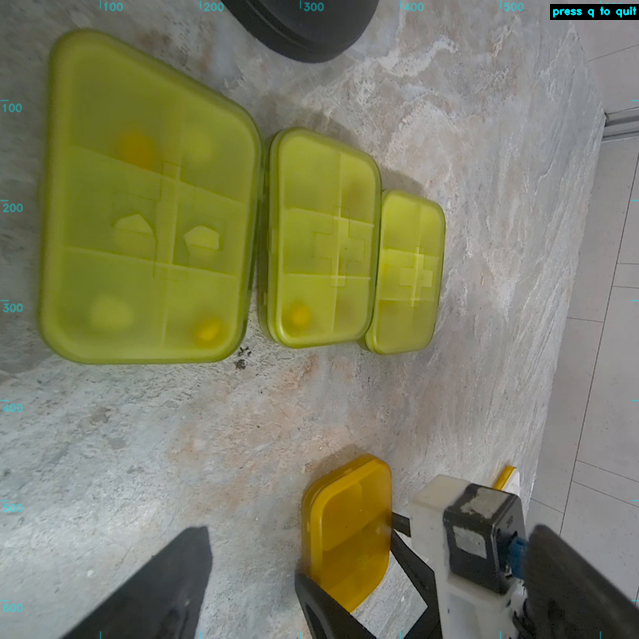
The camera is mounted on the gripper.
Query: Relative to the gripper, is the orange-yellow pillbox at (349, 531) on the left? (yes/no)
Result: yes
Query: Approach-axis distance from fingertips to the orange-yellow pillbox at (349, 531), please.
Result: 9.6 cm
